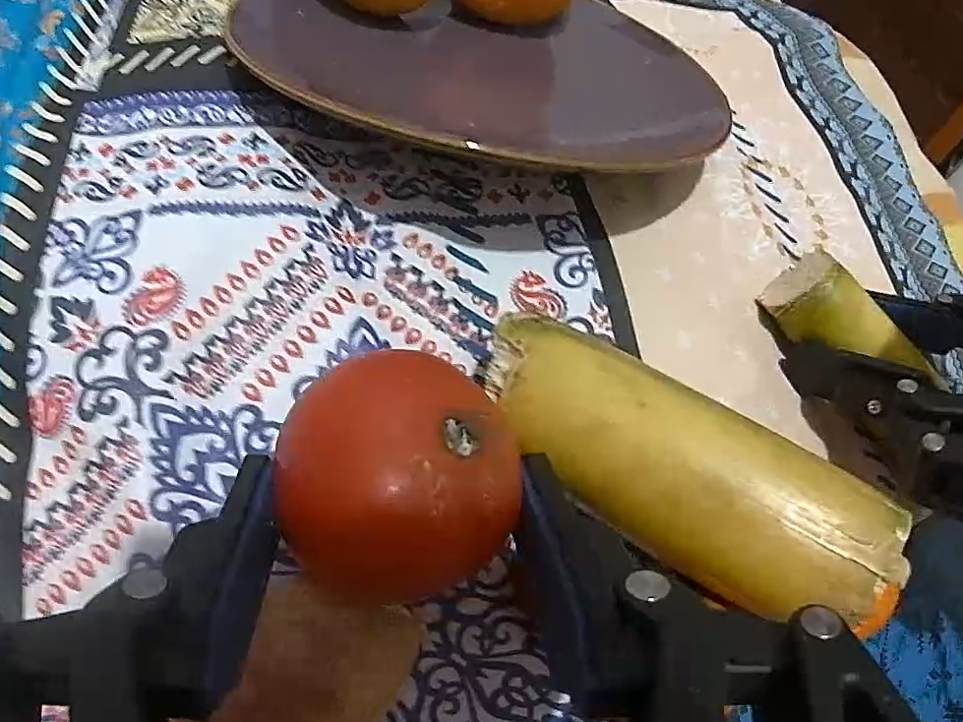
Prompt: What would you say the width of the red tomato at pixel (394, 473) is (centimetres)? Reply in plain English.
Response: 4.3 centimeters

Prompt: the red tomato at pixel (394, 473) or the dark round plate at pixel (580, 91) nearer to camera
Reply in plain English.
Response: The red tomato, it seems.

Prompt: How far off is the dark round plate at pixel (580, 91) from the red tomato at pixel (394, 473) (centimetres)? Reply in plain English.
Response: It comes to 18.7 centimeters.

